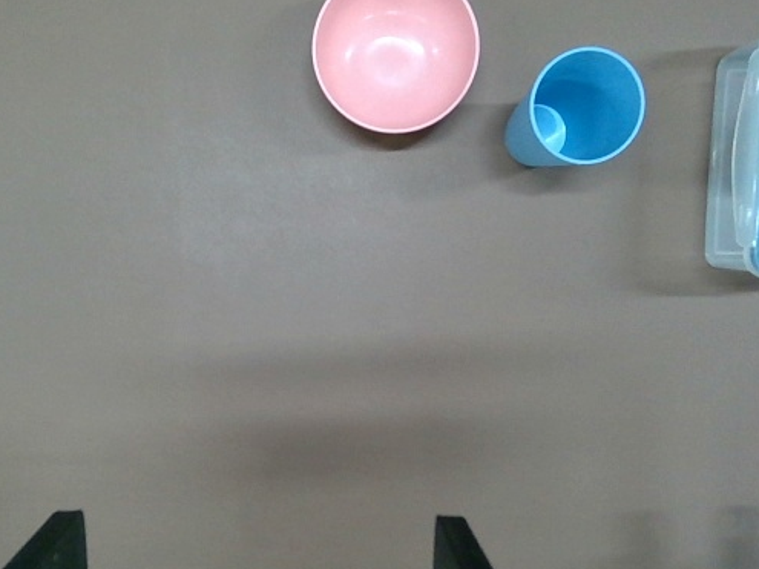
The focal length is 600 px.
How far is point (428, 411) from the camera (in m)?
0.56
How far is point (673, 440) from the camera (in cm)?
55.6
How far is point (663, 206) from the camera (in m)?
0.54
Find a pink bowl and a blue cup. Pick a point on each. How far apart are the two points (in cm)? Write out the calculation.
Pink bowl: at (396, 48), depth ≈ 51.7 cm
Blue cup: at (577, 108), depth ≈ 50.1 cm
Offset across the image ≈ 16.2 cm
Depth offset = 51.7 − 50.1 = 1.6 cm
Total distance = √(offset across the image² + depth offset²) = √(16.2² + 1.6²) = 16.3 cm
